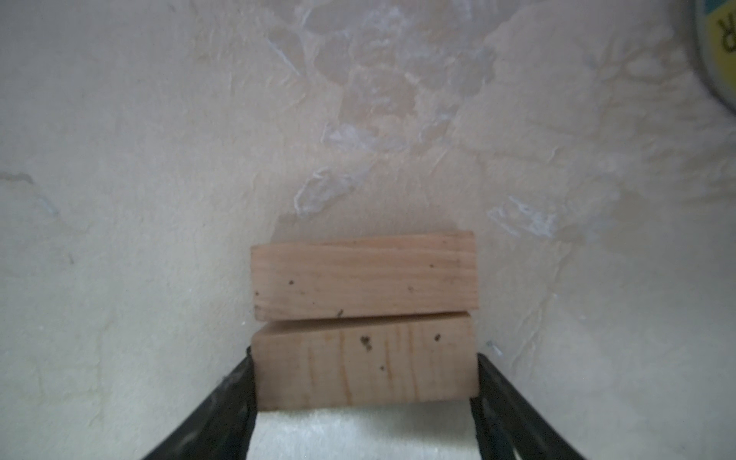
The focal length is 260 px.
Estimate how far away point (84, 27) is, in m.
0.107
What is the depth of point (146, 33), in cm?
10.5
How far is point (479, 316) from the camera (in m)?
0.098
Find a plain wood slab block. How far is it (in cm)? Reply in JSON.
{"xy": [410, 273], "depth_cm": 8.4}
